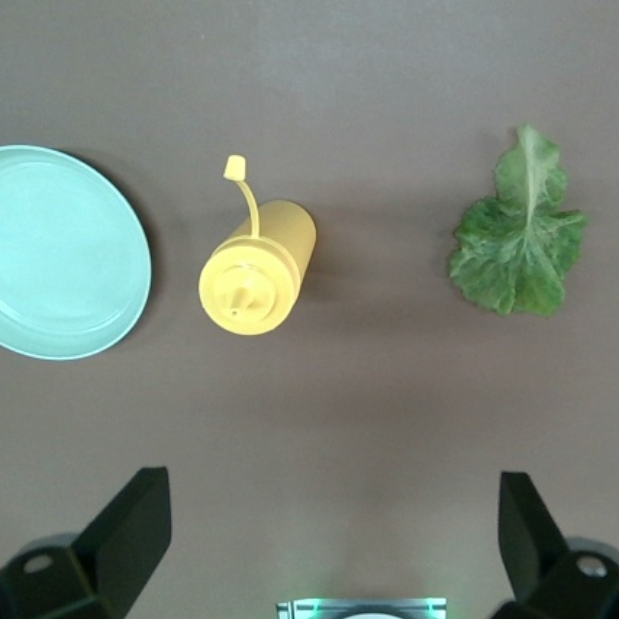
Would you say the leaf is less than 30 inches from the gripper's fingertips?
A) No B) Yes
B) Yes
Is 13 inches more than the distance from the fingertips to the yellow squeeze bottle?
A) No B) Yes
B) Yes
